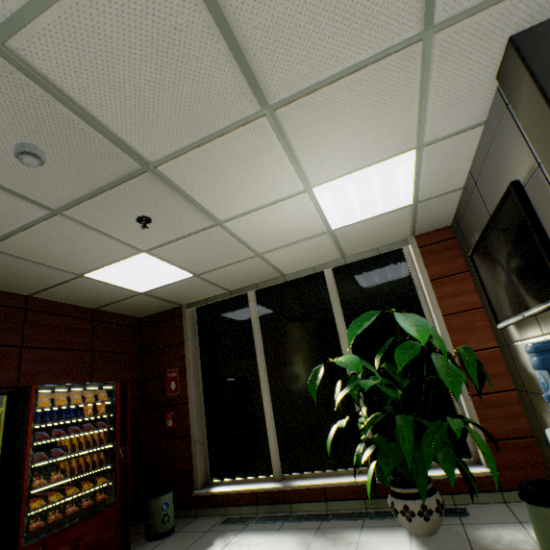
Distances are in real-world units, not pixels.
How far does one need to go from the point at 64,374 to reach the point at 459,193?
5606 millimetres

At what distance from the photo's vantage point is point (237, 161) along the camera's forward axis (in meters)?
2.47

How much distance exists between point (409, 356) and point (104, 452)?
150 inches

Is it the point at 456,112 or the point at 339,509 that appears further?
the point at 339,509

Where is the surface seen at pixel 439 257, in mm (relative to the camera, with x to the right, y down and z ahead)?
(2270, -238, 4233)

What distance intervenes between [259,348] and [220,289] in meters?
1.17

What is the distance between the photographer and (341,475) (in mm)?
4066

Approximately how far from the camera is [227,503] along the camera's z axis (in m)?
4.36

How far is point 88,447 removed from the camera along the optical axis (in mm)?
3574

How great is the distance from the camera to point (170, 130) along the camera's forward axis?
2101 millimetres

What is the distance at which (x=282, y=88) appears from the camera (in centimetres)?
196

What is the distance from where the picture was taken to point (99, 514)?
3345mm

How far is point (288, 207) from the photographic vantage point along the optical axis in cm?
320

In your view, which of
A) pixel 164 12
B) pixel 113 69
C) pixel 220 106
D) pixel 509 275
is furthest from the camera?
pixel 509 275

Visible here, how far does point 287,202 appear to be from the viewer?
3109 mm

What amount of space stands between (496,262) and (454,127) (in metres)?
1.23

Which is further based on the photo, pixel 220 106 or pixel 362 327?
pixel 362 327

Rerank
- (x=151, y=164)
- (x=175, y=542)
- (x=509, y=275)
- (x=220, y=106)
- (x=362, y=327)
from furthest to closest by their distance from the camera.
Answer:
(x=175, y=542)
(x=362, y=327)
(x=509, y=275)
(x=151, y=164)
(x=220, y=106)

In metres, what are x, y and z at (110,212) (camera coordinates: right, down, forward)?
(-1.48, -0.56, 2.79)

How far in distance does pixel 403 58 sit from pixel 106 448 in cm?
493

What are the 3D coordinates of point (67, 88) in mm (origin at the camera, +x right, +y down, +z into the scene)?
(-1145, -1025, 1743)

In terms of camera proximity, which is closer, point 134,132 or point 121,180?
point 134,132

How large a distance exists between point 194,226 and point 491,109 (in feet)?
8.96
